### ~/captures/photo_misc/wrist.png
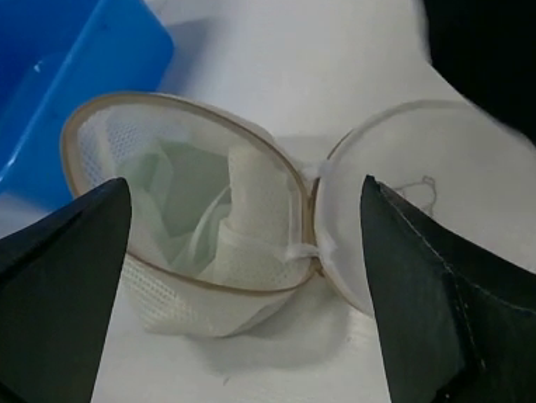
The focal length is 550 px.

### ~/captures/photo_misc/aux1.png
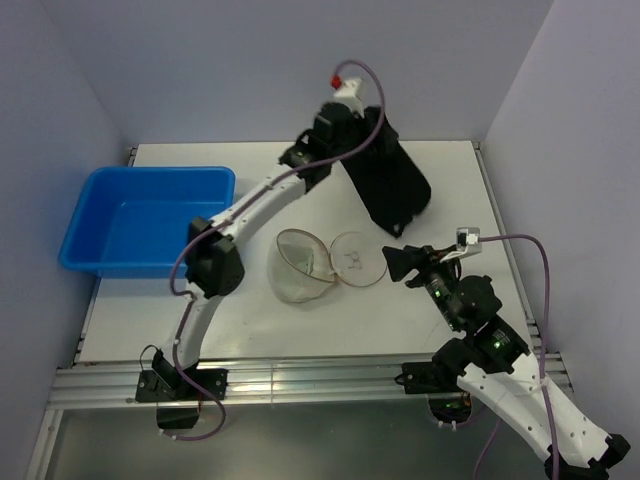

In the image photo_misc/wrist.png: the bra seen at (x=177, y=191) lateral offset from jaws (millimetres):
66 left
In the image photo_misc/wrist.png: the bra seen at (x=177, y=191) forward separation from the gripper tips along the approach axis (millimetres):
167
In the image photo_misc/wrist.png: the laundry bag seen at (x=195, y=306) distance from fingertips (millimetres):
237
